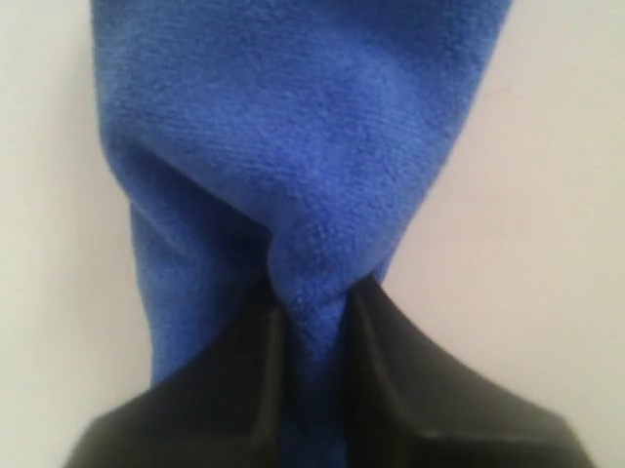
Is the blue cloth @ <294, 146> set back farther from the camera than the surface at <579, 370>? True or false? false
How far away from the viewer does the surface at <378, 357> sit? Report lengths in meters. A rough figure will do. The camera sees the surface at <378, 357> at a depth of 0.08 meters.
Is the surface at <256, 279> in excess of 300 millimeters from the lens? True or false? false
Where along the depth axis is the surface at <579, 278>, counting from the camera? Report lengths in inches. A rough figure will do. The estimated depth of the surface at <579, 278> from the camera is 5 inches.
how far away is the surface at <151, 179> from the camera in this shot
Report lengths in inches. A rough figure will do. The range from the camera to the surface at <151, 179> is 4 inches.
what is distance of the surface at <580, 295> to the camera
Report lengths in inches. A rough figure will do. The estimated depth of the surface at <580, 295> from the camera is 6 inches.
